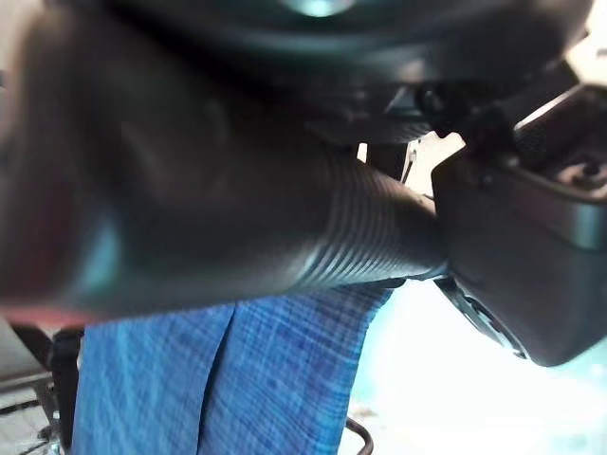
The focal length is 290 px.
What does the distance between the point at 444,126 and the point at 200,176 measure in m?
0.056

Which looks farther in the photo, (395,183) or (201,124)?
(395,183)

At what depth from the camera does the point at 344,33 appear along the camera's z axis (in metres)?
0.046

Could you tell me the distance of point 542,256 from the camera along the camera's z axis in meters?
0.063

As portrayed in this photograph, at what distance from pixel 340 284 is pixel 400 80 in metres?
0.047

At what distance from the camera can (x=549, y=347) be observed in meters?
0.068

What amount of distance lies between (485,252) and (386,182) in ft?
0.102

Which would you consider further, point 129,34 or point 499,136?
point 499,136

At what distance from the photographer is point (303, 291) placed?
6.7 cm

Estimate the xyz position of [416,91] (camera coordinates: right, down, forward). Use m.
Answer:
(0.020, -0.031, 0.060)

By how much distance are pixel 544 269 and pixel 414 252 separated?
0.028m

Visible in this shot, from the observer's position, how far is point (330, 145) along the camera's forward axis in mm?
63

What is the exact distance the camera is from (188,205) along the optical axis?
4.2 centimetres

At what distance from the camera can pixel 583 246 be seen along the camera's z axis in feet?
0.187

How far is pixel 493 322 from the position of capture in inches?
3.23

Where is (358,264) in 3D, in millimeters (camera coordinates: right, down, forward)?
(9, 6, 68)

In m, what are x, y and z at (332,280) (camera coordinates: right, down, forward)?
(0.003, 0.010, 0.067)

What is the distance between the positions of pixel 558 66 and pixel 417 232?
4.4 centimetres

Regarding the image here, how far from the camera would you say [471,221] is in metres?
0.073

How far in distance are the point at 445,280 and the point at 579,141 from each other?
5.1 cm

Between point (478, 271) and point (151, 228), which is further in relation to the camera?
point (478, 271)
